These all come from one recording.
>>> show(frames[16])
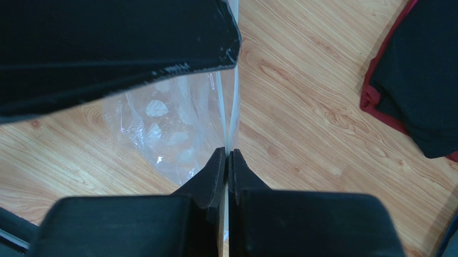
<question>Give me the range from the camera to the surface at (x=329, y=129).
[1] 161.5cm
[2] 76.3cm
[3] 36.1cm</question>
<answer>[3]</answer>
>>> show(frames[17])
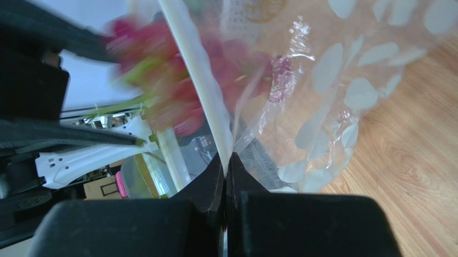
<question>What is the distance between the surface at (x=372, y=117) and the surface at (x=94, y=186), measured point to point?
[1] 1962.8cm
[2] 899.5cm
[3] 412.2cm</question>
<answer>[3]</answer>
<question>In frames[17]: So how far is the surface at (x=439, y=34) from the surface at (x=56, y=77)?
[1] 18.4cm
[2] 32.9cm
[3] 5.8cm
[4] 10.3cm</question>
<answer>[2]</answer>
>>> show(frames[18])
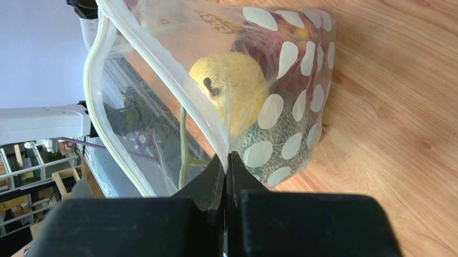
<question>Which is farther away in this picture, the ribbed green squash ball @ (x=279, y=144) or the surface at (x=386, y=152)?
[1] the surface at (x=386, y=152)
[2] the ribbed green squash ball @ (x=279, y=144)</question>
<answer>[1]</answer>
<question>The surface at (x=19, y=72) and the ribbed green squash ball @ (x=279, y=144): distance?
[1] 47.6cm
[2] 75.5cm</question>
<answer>[2]</answer>
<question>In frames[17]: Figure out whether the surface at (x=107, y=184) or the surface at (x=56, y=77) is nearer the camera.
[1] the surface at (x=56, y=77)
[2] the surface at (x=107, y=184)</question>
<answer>[1]</answer>
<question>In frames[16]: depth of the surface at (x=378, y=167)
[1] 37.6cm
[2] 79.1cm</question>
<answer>[1]</answer>
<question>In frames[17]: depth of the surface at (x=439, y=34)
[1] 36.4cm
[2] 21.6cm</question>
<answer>[2]</answer>
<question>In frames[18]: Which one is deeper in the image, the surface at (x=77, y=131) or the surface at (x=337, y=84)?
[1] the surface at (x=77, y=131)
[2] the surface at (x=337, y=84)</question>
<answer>[1]</answer>
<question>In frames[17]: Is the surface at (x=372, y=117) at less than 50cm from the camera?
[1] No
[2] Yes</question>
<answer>[2]</answer>
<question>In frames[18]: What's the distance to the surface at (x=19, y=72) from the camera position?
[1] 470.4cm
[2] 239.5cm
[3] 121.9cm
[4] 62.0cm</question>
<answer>[4]</answer>
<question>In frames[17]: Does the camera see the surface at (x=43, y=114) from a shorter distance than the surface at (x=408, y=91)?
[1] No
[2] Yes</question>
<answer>[2]</answer>
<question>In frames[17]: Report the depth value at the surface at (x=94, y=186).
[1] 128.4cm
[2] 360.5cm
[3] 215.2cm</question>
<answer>[2]</answer>
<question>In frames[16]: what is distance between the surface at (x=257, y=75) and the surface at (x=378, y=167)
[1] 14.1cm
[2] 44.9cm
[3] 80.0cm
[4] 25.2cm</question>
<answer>[4]</answer>
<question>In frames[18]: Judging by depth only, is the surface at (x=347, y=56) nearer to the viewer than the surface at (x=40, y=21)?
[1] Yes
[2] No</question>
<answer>[1]</answer>
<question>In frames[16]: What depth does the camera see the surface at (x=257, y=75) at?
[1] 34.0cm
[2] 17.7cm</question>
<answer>[1]</answer>
